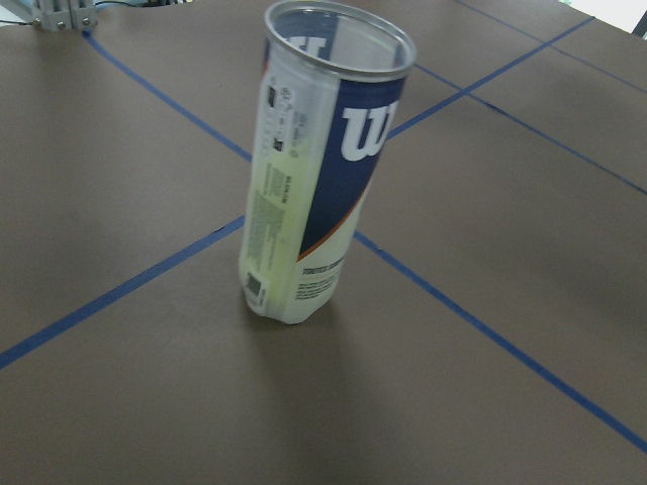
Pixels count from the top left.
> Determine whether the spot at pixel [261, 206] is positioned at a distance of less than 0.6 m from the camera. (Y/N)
Y
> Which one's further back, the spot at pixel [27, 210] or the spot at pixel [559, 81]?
the spot at pixel [559, 81]
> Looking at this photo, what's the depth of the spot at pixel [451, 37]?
0.867 m
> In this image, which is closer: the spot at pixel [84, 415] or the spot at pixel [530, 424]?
the spot at pixel [84, 415]
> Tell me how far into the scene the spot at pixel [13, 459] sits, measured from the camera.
0.261 m
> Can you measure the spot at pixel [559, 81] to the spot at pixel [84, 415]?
0.889 m
